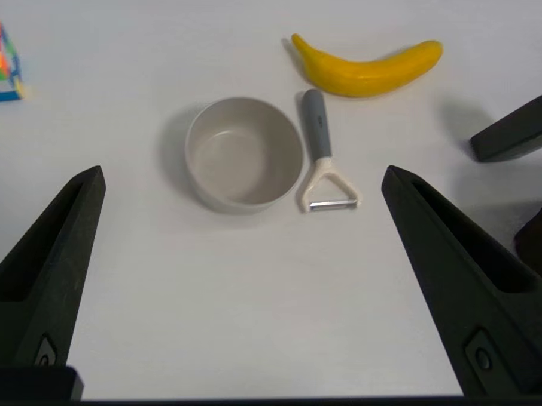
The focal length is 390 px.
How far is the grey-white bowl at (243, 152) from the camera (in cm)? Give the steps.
Actual span: about 11.6 cm
Opposite edges: (224, 99), (261, 209)
Span in pixels = sqrt((261 - 224)^2 + (209 - 99)^2) = 116 px
Distance = focal length * actual span / span in pixels = 390 * 11.6 / 116 = 39.0 cm
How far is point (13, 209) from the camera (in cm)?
37.2
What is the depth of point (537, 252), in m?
0.401
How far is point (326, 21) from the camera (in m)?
0.499
